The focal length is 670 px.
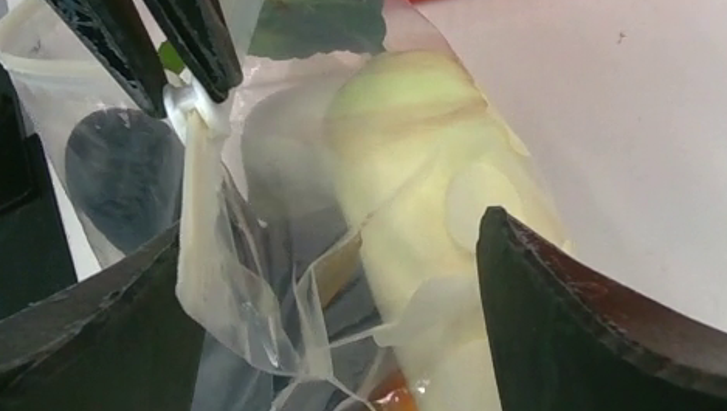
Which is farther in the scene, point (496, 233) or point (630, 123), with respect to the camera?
point (630, 123)

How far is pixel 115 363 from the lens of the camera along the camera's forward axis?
0.09 metres

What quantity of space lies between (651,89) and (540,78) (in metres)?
0.07

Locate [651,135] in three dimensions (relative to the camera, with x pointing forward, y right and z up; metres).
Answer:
(0.419, 0.180, 0.044)

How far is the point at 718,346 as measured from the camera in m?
0.08

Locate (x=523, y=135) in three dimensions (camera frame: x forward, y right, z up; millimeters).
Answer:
(435, 104, 46)

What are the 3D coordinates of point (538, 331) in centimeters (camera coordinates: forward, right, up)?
(10.7, 2.7, -1.9)

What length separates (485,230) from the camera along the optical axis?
0.488 feet

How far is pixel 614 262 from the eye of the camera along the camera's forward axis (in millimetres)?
386

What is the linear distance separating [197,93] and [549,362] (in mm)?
84

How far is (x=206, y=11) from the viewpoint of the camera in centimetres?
12.6

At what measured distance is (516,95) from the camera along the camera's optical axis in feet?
1.48

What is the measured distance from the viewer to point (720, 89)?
0.43 meters

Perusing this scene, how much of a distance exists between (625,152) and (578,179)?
3.5 cm

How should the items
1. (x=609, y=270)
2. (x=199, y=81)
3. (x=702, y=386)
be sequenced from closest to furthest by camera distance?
(x=702, y=386) < (x=199, y=81) < (x=609, y=270)

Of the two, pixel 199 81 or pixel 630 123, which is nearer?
pixel 199 81

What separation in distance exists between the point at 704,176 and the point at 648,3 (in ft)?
0.47

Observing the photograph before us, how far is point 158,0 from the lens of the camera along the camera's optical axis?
120 mm

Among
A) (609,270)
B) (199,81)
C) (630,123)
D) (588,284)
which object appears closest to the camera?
(588,284)

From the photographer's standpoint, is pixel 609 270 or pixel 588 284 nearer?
pixel 588 284

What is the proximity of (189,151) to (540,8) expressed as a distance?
413mm

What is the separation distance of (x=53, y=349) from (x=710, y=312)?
14.30 inches

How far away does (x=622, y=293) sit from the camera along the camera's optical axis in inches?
3.95
